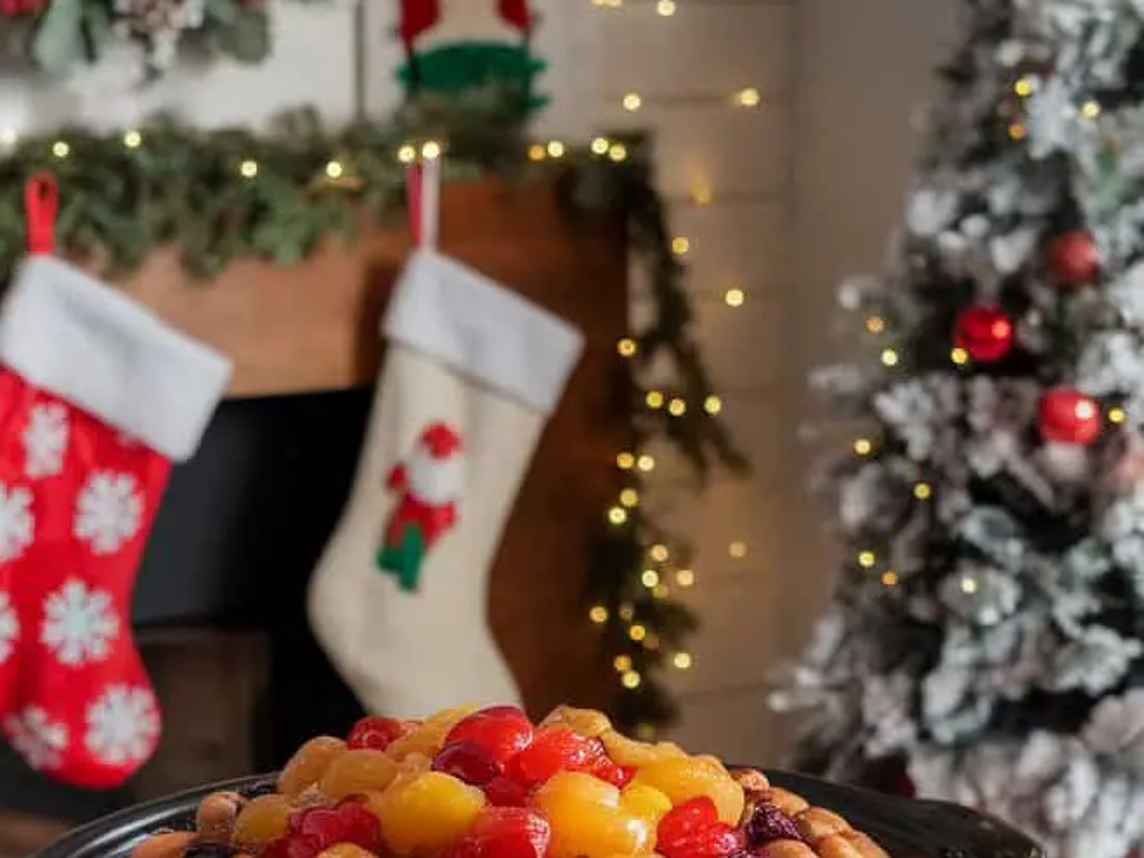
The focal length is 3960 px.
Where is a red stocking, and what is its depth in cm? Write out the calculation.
Position in the image: (65, 519)
Opposite edges: (37, 768), (51, 186)
Apparent size = √((51 − 37)² + (768 − 186)²) = 582 px
True size ≈ 39.3 cm
Distance = focal length × true size / apparent size = 3960 × 39.3 / 582 = 267.4 cm
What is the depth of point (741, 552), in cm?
321.0
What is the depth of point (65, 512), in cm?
269.3
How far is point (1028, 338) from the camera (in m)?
2.415
